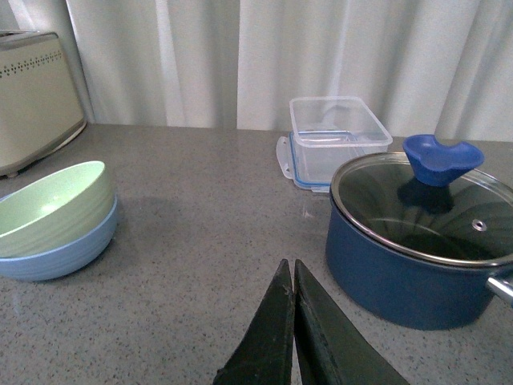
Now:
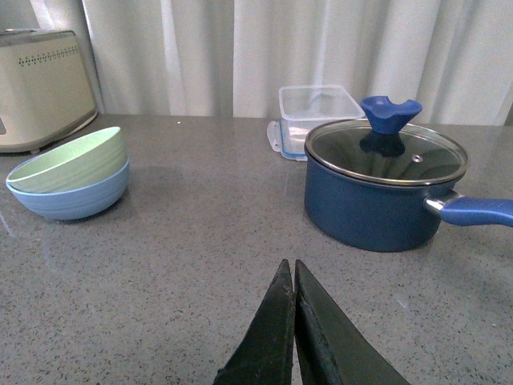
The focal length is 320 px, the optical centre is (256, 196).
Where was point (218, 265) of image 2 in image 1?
[225, 351]
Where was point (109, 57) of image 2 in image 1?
[98, 62]
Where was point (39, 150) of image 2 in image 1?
[17, 173]
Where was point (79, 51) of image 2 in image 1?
[63, 56]
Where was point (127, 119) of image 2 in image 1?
[119, 130]
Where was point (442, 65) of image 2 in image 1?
[473, 74]
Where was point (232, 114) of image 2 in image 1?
[235, 125]
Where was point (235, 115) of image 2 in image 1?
[239, 126]
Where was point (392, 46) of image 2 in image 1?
[418, 54]
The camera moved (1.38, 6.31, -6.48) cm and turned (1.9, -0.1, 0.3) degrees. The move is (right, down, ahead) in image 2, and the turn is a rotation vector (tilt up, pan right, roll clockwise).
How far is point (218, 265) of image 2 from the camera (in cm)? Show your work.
Same point in image 1: (225, 351)
Lens distortion: small
Without the rotation = (225, 351) rotated by (-1.9, 0.1, -0.3) degrees = (226, 364)
Disparity in y = 364 - 265 = 99 px
Pixels from centre = 364 - 196 = 168 px
Depth = (focal length * move down - pixels from centre * move ahead) / disparity = (320 * 6.31 - 168 * (-6.48)) / 99 = (2019.2 - (-1088.64)) / 99 = 3107.84 / 99 = 31.4 cm
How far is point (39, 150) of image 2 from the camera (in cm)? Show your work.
Same point in image 1: (17, 173)
Lens distortion: small
Without the rotation = (17, 173) rotated by (-1.9, 0.1, -0.3) degrees = (18, 185)
Disparity in y = 185 - 150 = 35 px
Pixels from centre = 185 - 196 = -11 px
Depth = (focal length * move down - pixels from centre * move ahead) / disparity = (320 * 6.31 - (-11) * (-6.48)) / 35 = (2019.2 - 71.28) / 35 = 1947.92 / 35 = 55.7 cm
